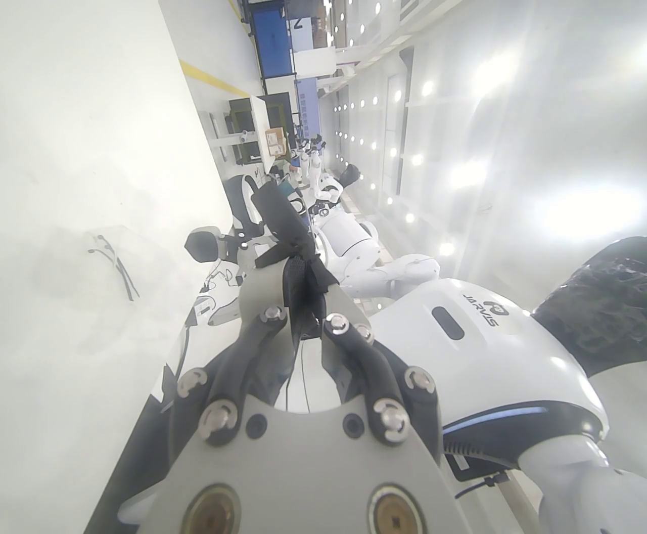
Q: Is the point at (404, 17) in front of the point at (225, 231), as seen from the camera?
A: no
Q: How far away does the point at (474, 208) sit from the point where this was shot in centimeters? Write numbers in words.
A: three hundred seventy-one centimetres
Q: Estimate depth: the point at (137, 65). Give it in centimeters. Write numbers in words.
A: forty-two centimetres
Q: How far is the point at (306, 481) from where the picture was taken in centimeters? Write numbers in words.
A: five centimetres
Q: Tell me the distance from the viewpoint to the point at (418, 132). Give it in centimeters. Write numbers in words.
A: four hundred fifty-five centimetres
